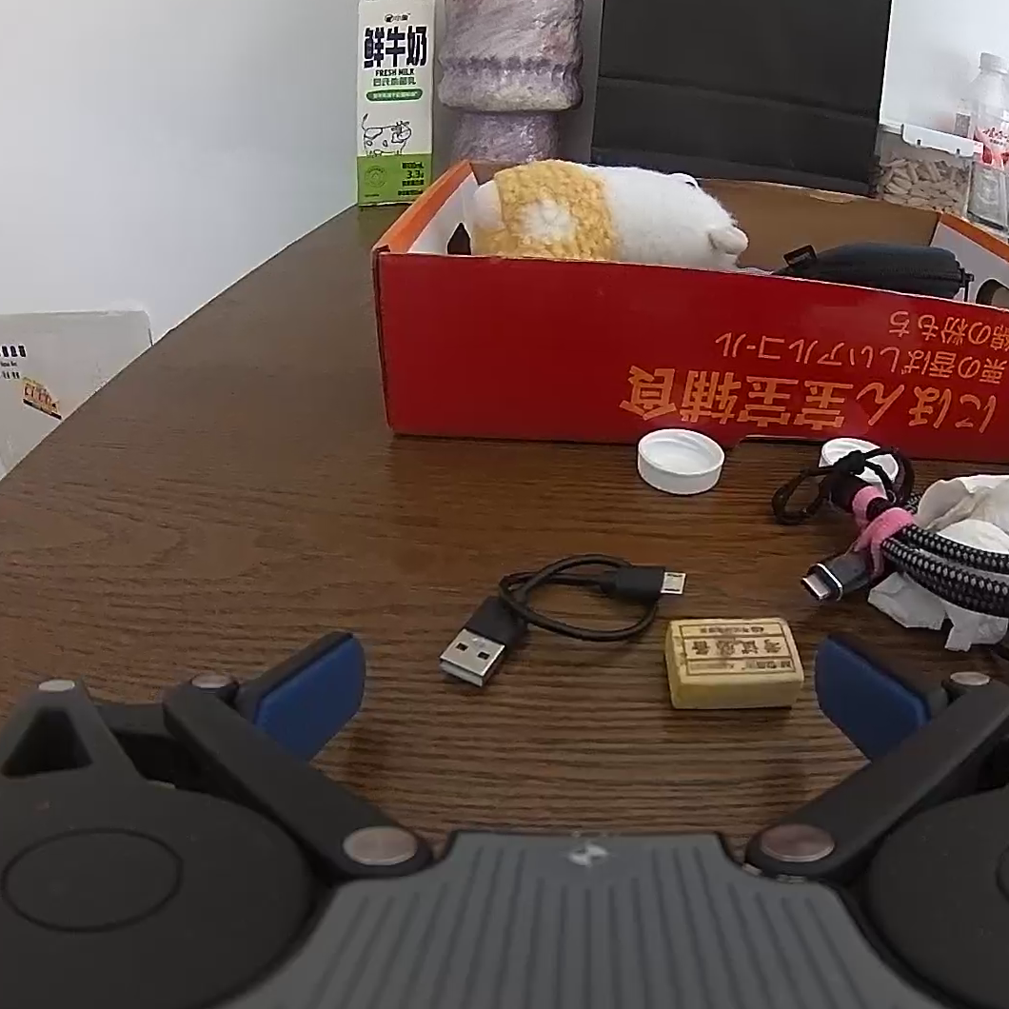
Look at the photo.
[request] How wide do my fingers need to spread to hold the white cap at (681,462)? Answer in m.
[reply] 0.030 m.
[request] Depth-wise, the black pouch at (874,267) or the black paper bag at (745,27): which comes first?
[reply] The black pouch.
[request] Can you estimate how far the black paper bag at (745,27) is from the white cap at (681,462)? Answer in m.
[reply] 0.481 m.
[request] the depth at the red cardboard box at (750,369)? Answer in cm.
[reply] 24.8 cm.
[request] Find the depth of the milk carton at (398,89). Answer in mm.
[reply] 573 mm.
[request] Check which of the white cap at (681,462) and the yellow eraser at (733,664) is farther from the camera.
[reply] The white cap.
